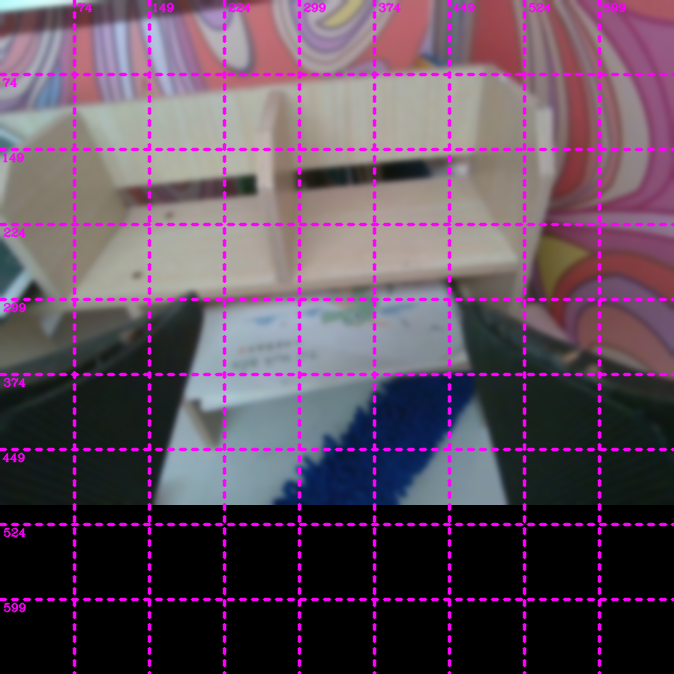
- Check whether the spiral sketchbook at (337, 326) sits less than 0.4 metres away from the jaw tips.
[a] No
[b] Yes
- b
